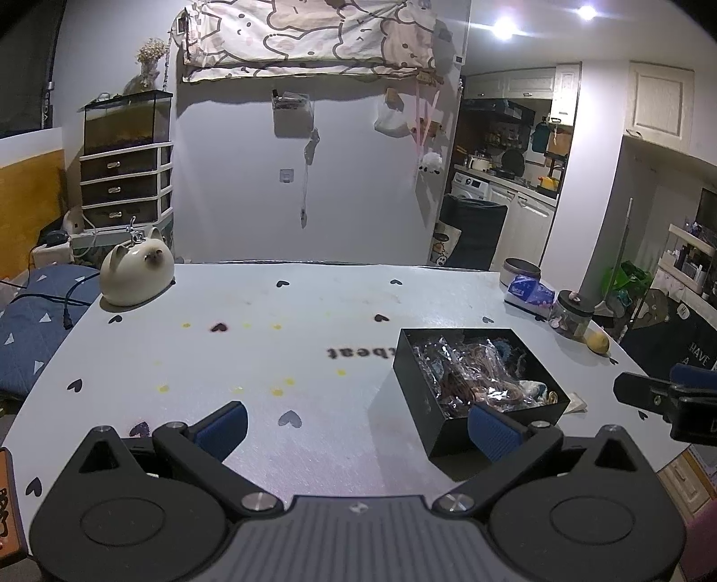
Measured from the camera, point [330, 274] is 763 mm away.
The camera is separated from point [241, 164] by 1149 mm.
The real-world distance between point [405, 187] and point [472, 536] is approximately 1435 mm.
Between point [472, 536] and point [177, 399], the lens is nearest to point [472, 536].
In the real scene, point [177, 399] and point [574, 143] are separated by 2423 mm, point to point.
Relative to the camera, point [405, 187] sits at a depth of 1325 mm.
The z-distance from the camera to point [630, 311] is 1559 mm.
